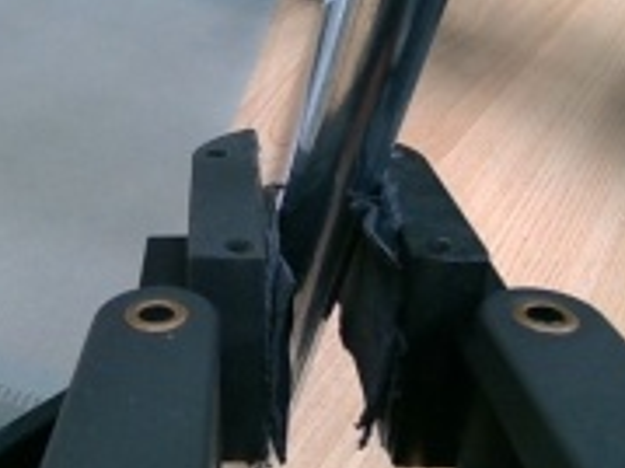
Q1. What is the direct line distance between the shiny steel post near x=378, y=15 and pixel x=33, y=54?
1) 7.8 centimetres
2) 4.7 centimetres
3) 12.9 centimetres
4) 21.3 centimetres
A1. 4)

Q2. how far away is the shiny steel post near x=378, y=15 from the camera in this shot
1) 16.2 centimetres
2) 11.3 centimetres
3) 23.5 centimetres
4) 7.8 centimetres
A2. 4)

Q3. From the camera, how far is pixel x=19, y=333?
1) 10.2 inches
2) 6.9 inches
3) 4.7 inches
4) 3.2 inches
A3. 2)

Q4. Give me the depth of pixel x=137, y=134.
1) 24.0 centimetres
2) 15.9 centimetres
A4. 1)

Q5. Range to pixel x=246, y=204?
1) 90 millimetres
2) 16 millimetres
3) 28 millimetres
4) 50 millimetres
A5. 1)

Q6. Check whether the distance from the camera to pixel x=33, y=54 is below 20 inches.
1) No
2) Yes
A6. 2)

